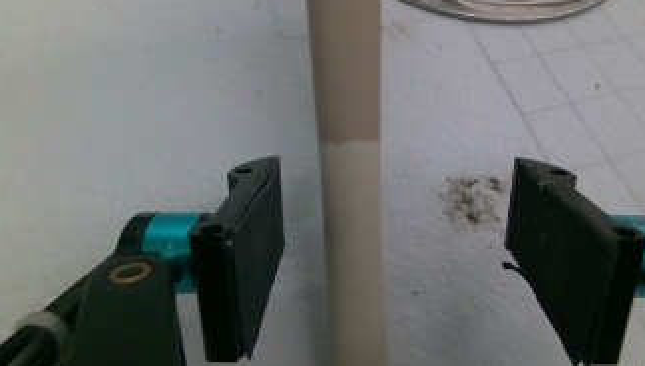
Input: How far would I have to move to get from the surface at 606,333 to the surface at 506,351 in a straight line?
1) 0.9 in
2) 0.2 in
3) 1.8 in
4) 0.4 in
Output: 3)
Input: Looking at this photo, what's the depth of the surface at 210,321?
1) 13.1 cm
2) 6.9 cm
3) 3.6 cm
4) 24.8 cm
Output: 2)
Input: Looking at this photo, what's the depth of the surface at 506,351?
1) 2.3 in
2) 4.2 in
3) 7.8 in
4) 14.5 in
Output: 2)
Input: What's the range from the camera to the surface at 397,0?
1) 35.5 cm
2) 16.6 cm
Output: 2)
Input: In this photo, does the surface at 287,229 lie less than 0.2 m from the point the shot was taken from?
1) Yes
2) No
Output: 1)
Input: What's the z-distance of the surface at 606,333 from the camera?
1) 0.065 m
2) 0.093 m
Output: 1)
